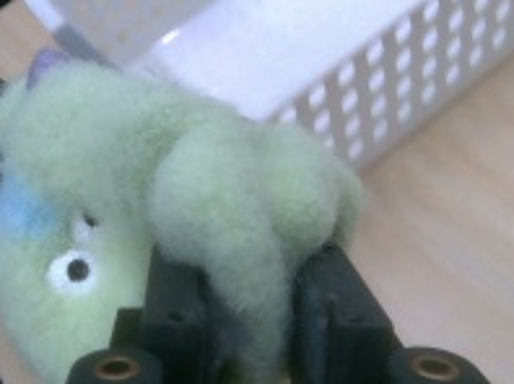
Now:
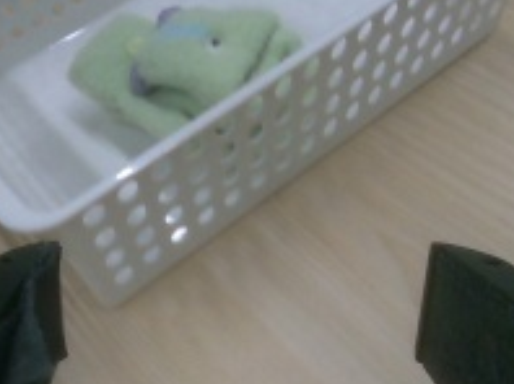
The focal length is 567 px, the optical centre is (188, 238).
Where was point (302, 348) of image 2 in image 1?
[462, 267]
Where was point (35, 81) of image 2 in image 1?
[173, 57]
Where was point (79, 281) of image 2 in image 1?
hidden
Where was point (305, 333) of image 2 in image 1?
[464, 252]
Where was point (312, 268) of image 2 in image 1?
[466, 193]
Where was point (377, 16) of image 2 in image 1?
out of view
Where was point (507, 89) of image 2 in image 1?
out of view
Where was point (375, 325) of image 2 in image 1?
out of view
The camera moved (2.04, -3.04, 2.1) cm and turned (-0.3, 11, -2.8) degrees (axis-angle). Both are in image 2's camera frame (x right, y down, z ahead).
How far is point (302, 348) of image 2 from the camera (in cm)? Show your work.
Match in image 1: (462, 267)
Lens distortion: small
With the camera's turn undone = (462, 267) rotated by (0.3, -11, 2.8) degrees = (336, 272)
Shift in y = 272 - 348 = -76 px
Pixels from centre = 272 - 238 = 34 px
Depth = (focal length * move down - pixels from centre * move ahead) / shift = (567 * (-3.04) - 34 * 2.1) / (-76) = (-1723.68 - 71.4) / (-76) = -1795.08 / (-76) = 23.6 cm
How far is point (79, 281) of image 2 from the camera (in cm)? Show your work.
Match in image 1: hidden, so can't triangulate
Depth by eye ~ 26.8 cm
